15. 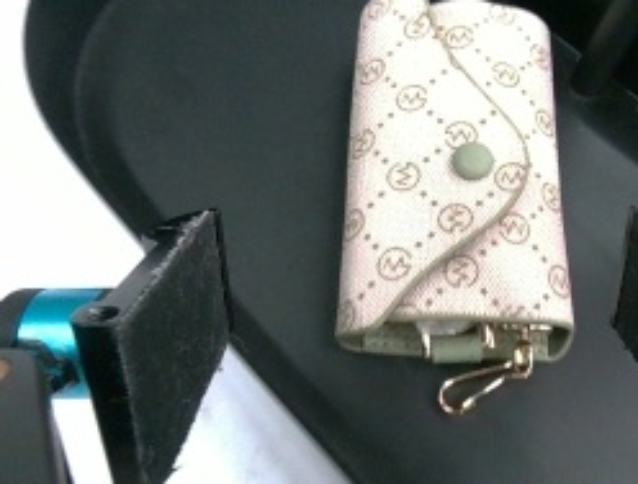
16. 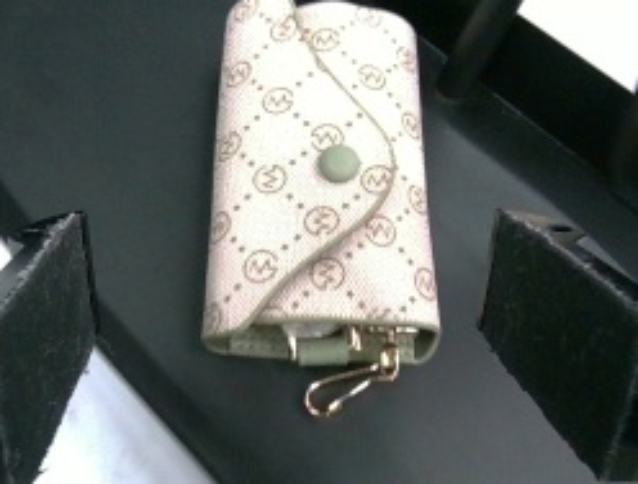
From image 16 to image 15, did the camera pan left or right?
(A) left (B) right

A

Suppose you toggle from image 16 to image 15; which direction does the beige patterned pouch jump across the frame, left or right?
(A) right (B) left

A

